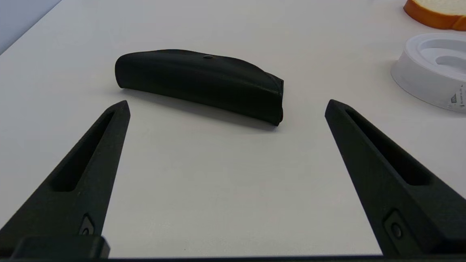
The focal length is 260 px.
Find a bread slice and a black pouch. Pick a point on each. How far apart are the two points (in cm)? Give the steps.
Bread slice: at (435, 9), depth ~ 39.5 cm
Black pouch: at (199, 82), depth ~ 25.5 cm
Gap in the image plane ~ 37.9 cm
Depth gap = 39.5 - 25.5 = 14.0 cm
Distance = sqrt(gap in the image plane**2 + depth gap**2) = sqrt(37.9**2 + 14.0**2) = 40.4 cm
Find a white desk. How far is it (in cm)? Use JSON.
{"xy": [207, 181], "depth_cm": 20.8}
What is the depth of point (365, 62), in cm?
33.0
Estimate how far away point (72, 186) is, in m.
0.08
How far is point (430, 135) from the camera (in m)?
0.24
